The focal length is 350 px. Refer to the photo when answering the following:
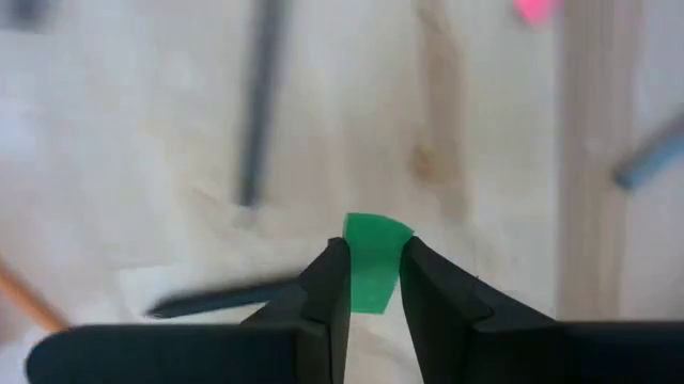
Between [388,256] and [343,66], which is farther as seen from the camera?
[343,66]

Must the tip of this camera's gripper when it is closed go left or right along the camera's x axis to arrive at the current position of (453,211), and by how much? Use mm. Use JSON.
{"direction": "right", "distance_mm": 37}

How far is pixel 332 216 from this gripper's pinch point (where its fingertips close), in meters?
0.05

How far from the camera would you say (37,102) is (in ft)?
0.55

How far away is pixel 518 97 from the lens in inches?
5.11

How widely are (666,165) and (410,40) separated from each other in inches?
4.19

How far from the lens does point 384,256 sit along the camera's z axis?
0.343 feet

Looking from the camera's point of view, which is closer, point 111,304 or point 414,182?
point 414,182

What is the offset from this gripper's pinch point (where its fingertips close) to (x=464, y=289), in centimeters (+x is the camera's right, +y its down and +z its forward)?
(1.5, 0.0, -3.8)

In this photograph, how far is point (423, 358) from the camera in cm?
8.3

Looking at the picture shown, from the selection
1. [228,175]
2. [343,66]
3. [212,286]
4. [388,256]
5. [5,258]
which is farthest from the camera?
[5,258]

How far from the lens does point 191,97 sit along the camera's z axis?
15.3 centimetres

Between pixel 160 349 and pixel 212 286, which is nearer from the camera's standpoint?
pixel 160 349

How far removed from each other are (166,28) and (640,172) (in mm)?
199

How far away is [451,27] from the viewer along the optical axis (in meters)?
0.13

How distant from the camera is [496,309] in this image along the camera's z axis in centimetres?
6.3

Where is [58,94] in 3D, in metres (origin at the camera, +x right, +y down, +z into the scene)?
(-0.138, -0.049, 0.165)

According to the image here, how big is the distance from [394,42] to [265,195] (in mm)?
87

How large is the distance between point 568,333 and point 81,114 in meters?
0.21

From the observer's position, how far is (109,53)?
153 mm

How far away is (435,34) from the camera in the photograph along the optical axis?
0.13m

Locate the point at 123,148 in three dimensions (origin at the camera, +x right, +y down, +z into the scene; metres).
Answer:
(-0.109, -0.023, 0.168)

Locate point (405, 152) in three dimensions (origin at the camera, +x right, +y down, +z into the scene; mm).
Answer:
(25, -18, 144)

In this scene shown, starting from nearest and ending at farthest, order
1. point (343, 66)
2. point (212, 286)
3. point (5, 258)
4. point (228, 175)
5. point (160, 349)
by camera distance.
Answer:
point (160, 349) → point (343, 66) → point (228, 175) → point (212, 286) → point (5, 258)

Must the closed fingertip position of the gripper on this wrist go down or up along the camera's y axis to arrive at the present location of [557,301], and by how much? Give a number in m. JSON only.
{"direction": "down", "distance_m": 0.029}

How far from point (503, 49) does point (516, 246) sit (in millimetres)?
81

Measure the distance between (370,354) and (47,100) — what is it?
0.21 meters
